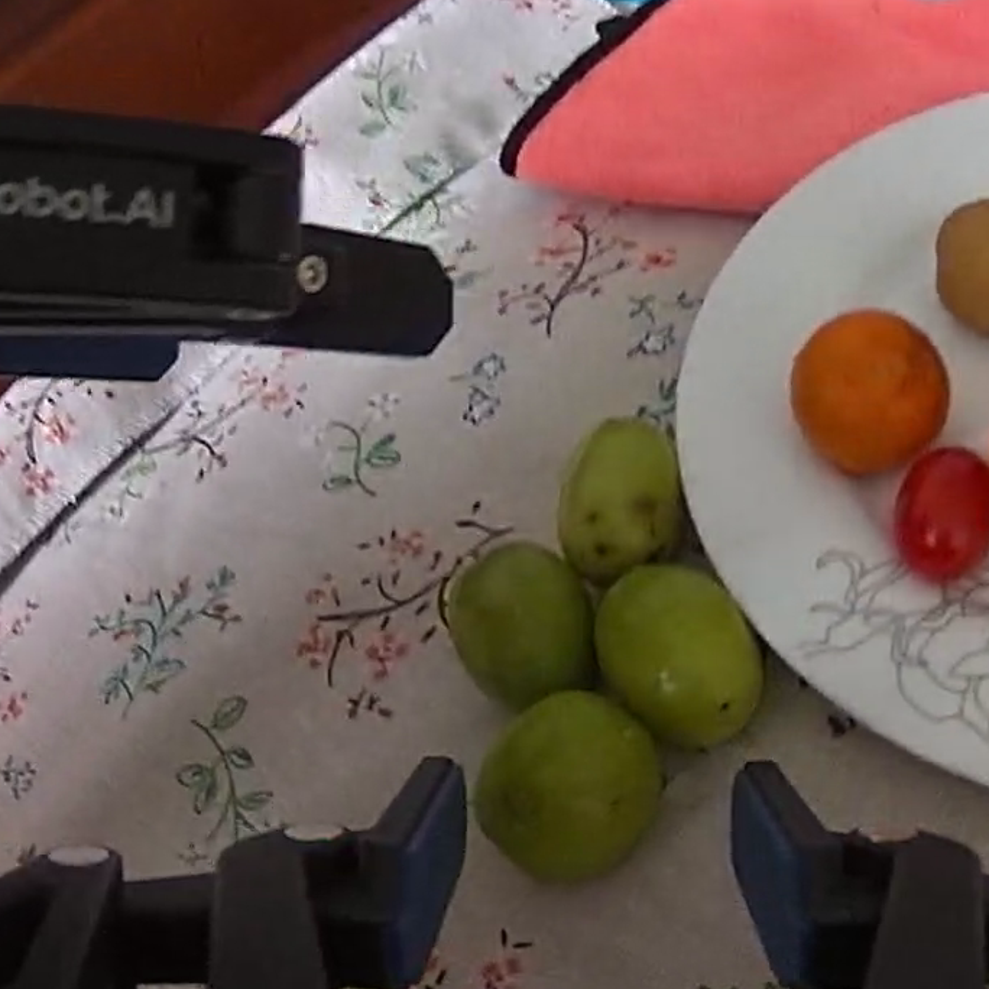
(1) Suppose a robot drags the small orange near (866, 378) a little to the left. Relative to the image, is that away from the centre or toward the centre?
Solution: Toward the centre.
(2) Which side of the frame should the arm head for if it wants to avoid the pink cloth near (706, 103): right or left?
Solution: Left.
